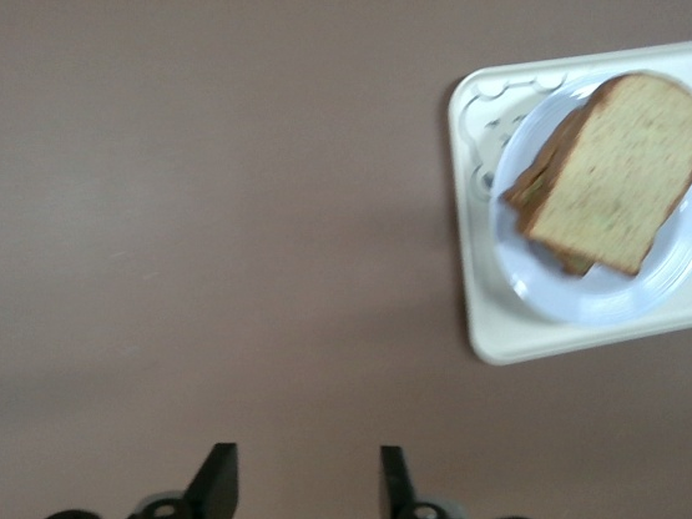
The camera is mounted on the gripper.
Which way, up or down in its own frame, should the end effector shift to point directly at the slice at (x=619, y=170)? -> up
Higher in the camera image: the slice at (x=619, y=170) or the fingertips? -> the slice at (x=619, y=170)
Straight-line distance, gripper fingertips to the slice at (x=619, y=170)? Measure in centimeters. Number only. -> 35.6
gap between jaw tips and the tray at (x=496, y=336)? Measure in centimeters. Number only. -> 35.2
